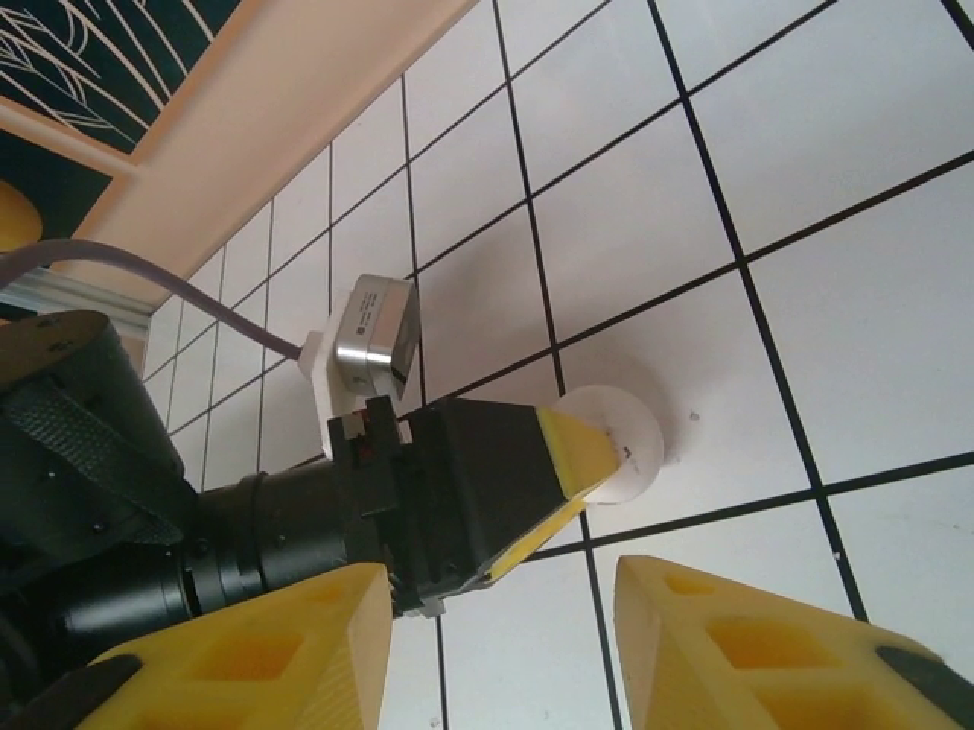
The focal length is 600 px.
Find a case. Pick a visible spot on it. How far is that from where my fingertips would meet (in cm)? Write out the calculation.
Where the fingertips would meet: at (499, 593), depth ≈ 9.3 cm
Case: at (627, 434), depth ≈ 23.7 cm
Forward = object depth − fingertip depth = 23.7 − 9.3 = 14.4 cm
Right of the fingertips ≈ 5.4 cm
Down from the fingertips ≈ -1.0 cm
Total distance = √(forward² + right² + down²) = √(14.4² + 5.4² + (-1.0)²) = 15.4 cm
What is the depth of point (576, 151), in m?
0.34
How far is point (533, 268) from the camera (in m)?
0.34
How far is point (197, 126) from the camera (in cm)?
57.9
